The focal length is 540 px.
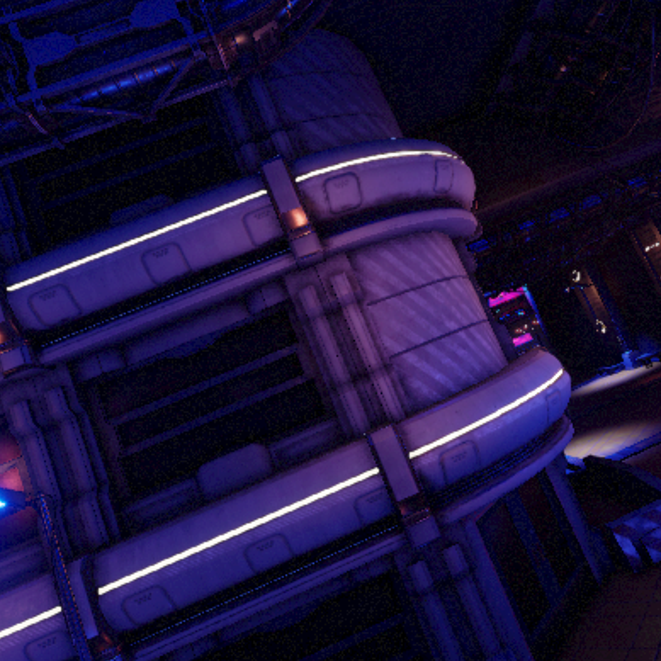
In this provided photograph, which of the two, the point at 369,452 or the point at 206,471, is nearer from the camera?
the point at 369,452

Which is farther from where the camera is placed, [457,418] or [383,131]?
[383,131]

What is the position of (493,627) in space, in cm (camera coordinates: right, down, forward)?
(259, 462, 881)

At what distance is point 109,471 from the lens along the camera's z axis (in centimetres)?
944

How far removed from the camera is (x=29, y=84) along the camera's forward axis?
6.47m

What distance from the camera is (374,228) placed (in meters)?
9.13

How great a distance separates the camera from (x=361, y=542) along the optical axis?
8527 millimetres

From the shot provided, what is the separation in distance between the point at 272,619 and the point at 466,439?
4.28 meters

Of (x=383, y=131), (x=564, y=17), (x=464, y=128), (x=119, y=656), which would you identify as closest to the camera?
(x=119, y=656)

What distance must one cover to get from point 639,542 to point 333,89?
10990mm

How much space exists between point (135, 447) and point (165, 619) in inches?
105

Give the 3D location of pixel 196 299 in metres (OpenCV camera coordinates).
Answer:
(-2.15, -0.54, 8.93)

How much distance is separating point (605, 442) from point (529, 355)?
12.0 m

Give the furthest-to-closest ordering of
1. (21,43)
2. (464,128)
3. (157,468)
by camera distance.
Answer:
1. (464,128)
2. (157,468)
3. (21,43)

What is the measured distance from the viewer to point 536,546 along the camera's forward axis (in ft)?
33.9

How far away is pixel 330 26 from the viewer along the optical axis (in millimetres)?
11142

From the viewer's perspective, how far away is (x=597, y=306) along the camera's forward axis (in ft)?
118

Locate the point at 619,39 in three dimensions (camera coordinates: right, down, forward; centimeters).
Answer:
(743, -748, 1304)

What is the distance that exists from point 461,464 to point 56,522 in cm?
633

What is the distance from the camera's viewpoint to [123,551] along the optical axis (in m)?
8.37

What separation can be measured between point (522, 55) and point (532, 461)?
11739 millimetres

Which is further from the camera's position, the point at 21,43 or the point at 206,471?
the point at 206,471

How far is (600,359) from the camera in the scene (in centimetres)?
4033
